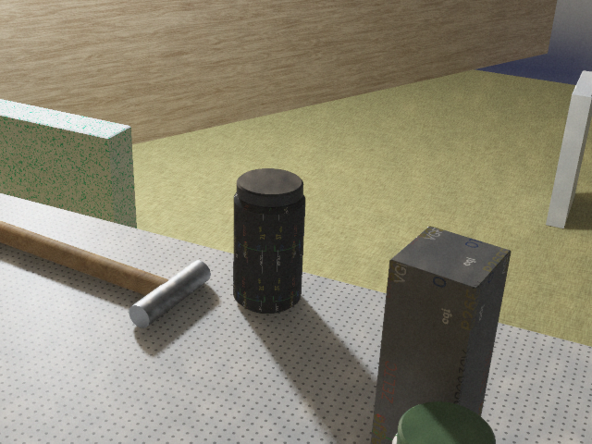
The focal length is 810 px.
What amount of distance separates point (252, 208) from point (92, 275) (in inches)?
8.73

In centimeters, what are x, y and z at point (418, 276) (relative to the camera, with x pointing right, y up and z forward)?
(8.5, -3.8, 56.1)

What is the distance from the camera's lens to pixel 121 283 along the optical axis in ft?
2.922

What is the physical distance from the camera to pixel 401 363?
23.55 inches

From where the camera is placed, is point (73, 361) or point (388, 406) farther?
point (73, 361)

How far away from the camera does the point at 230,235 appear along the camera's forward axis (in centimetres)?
297.3

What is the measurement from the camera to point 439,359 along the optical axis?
1.893 ft

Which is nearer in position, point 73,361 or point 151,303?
point 73,361

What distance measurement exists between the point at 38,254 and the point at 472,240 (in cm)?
55.4

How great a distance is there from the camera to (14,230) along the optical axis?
0.962 m

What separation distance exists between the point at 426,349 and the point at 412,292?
0.147 ft

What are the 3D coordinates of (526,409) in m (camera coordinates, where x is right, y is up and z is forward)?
(0.213, -0.173, 0.744)

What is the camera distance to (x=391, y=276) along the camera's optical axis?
57.4 cm

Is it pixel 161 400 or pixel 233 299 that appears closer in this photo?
pixel 161 400

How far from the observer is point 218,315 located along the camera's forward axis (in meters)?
0.862

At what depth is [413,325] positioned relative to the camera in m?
0.579

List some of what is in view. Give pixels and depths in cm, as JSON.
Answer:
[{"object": "jar", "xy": [268, 240], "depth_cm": 82.1}, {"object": "hammer", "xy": [114, 273], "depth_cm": 89.3}]

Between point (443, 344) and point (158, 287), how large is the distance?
15.18 inches
